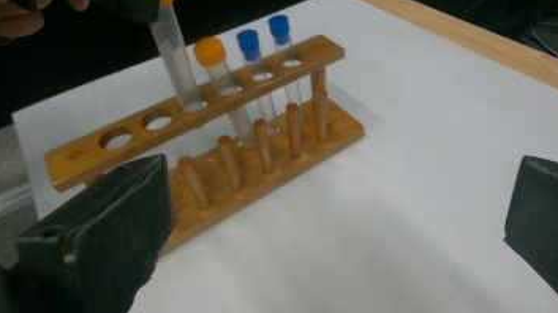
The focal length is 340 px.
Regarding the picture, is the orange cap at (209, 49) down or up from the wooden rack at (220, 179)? up
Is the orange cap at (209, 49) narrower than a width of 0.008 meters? No.
